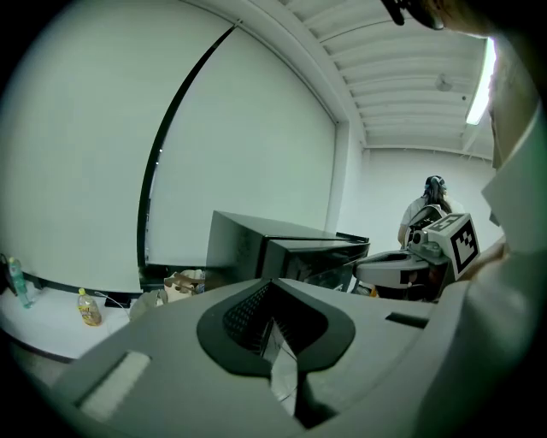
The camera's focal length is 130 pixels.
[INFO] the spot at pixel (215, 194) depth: 28.4 in
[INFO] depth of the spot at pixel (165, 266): 23.1 in
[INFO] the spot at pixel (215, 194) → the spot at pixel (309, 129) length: 45.2 in
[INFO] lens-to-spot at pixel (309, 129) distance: 45.8 in
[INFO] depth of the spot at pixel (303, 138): 44.3 in
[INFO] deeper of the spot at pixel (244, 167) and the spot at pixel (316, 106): the spot at pixel (316, 106)
